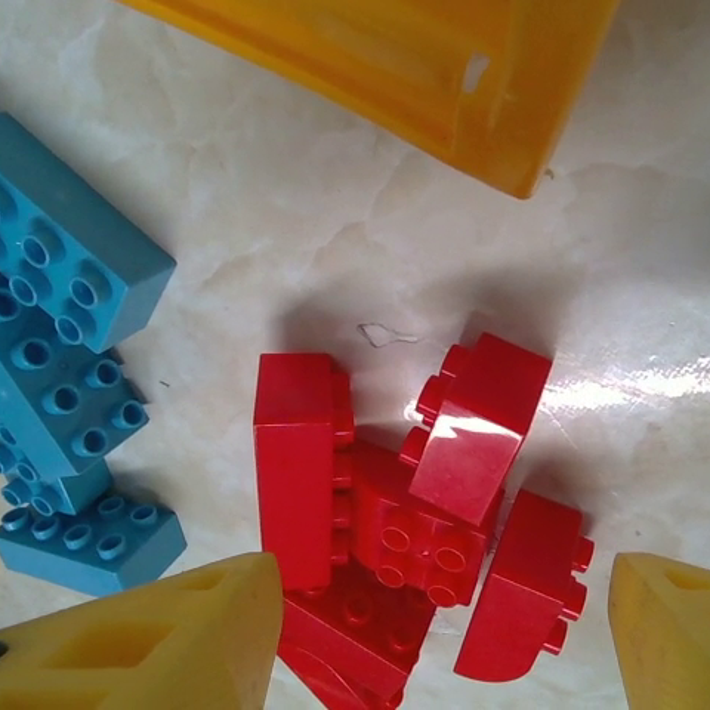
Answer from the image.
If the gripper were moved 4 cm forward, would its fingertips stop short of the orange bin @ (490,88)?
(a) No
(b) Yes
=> a
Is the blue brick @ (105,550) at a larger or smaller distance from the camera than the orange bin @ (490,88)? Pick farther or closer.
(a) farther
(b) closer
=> a
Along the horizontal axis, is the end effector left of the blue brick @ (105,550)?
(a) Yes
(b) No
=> b
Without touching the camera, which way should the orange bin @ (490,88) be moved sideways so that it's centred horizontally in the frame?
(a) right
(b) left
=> b
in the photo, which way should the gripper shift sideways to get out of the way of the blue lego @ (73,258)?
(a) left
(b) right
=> b
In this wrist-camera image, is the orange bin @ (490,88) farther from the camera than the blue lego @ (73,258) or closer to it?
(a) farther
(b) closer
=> b
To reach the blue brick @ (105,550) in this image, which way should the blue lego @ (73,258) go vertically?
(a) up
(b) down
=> b
